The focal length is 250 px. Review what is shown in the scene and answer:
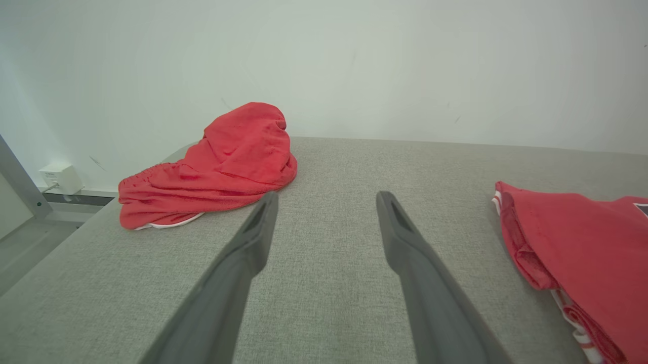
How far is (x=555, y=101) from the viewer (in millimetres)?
563

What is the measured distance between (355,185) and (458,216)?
4.74 inches

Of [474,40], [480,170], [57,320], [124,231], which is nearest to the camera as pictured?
[57,320]

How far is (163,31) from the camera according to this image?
1.796 feet

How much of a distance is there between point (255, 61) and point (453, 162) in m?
0.486

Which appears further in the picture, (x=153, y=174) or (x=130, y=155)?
(x=130, y=155)

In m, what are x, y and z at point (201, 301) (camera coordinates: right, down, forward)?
(-0.031, 0.027, 0.060)

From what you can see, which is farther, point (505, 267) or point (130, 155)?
point (130, 155)

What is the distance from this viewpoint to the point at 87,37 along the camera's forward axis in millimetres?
561

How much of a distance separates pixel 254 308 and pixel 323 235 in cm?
9.0

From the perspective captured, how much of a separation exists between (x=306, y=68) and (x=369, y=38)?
15.4 cm

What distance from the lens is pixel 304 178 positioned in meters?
0.328

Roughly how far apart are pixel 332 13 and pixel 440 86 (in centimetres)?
29.2

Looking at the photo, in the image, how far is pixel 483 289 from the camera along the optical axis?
0.197 m

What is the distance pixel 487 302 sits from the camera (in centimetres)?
18.9

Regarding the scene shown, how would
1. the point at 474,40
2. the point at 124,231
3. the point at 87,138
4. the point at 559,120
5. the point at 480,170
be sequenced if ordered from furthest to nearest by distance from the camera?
the point at 87,138 > the point at 559,120 > the point at 474,40 > the point at 480,170 > the point at 124,231

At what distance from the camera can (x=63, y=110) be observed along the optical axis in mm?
665

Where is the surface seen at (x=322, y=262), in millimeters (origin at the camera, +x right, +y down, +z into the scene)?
(-3, 62, 220)

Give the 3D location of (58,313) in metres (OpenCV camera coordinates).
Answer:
(-0.223, 0.100, 0.189)

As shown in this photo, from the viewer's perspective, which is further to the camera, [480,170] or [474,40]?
[474,40]

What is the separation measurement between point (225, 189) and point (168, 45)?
0.527m

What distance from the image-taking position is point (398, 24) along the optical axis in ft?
1.679

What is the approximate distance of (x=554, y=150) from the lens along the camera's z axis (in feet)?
1.412
